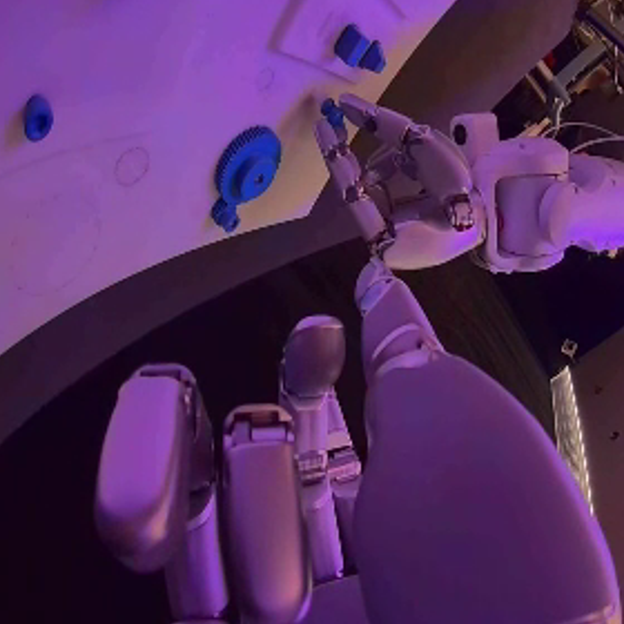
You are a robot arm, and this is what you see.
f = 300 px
The spot at pixel x=542, y=411 is more remote from the camera than the spot at pixel x=455, y=72 by 4.9ft.
The spot at pixel x=618, y=433 is more remote from the camera than the spot at pixel x=281, y=172 by 3.2ft.
The spot at pixel x=495, y=313 is more remote from the camera than the spot at pixel x=273, y=259 by 5.1ft.
